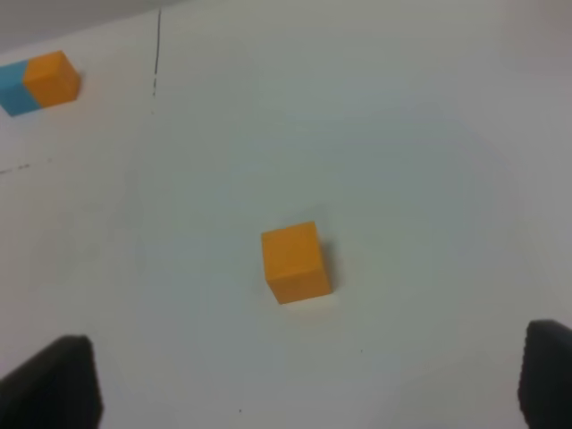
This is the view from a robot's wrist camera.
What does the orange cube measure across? 1.4 inches
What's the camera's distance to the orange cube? 12.7 inches
